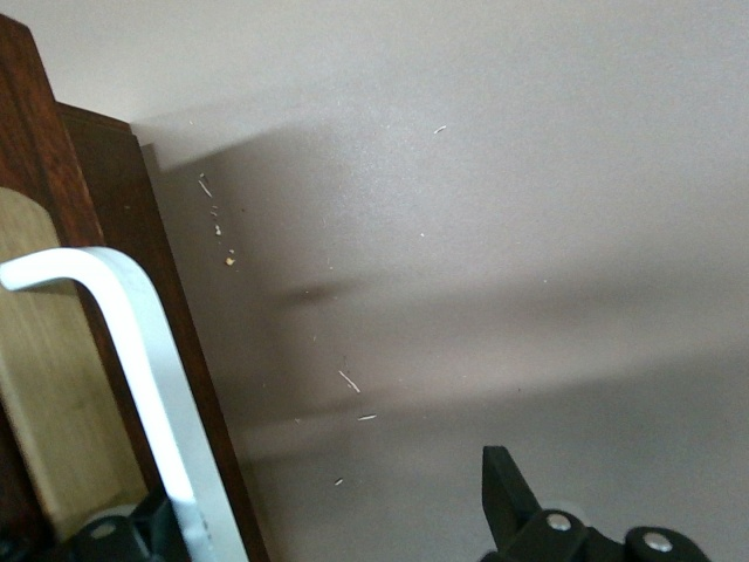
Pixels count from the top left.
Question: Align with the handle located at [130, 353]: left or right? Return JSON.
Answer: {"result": "left"}

